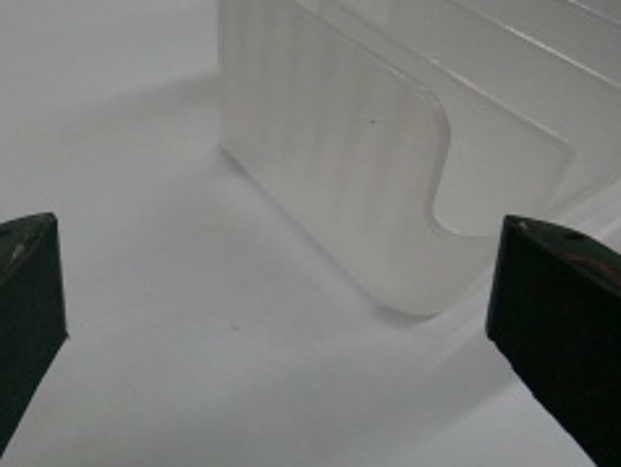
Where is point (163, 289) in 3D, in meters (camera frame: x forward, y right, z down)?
(0.201, -0.053, 0.020)

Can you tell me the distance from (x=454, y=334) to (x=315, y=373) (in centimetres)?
5.6

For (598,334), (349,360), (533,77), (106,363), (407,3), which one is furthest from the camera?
(407,3)

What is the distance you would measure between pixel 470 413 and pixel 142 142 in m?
0.173

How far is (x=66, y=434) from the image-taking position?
159 millimetres

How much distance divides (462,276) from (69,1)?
0.292 m

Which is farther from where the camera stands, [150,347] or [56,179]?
[56,179]

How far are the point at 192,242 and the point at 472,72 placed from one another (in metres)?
0.153

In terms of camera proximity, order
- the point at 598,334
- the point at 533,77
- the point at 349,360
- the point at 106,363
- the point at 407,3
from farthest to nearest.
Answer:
the point at 407,3, the point at 533,77, the point at 349,360, the point at 106,363, the point at 598,334

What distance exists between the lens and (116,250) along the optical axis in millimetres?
208

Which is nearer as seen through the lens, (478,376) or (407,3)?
(478,376)

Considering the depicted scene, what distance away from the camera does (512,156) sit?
212mm

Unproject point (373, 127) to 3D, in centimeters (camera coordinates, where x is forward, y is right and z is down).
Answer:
(16.9, 1.8, -3.1)

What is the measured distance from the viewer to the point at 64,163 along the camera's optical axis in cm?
23.4

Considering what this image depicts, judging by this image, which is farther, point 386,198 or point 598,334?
point 386,198

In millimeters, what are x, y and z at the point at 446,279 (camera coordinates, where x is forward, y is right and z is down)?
(188, 42, 14)

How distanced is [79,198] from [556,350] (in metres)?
0.189

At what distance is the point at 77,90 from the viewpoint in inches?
10.69

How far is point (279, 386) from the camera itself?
0.607 feet

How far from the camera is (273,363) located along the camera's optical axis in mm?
191

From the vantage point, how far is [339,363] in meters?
0.196

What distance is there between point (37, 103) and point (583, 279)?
0.253 m

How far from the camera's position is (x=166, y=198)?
23.2cm
